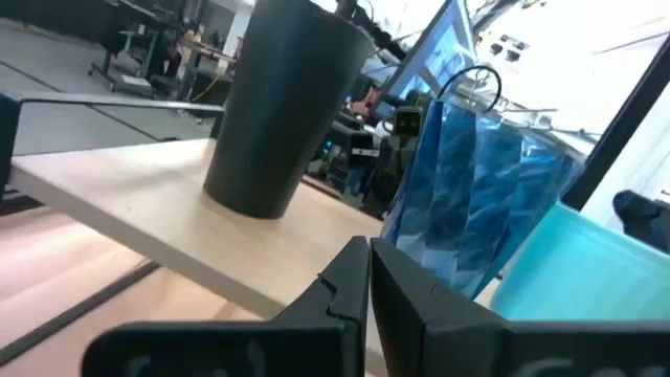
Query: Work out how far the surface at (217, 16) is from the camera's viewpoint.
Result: 340.6 cm
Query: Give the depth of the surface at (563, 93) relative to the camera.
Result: 363.6 cm
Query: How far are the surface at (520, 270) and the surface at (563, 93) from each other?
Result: 429.4 cm
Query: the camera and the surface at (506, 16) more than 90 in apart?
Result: Yes
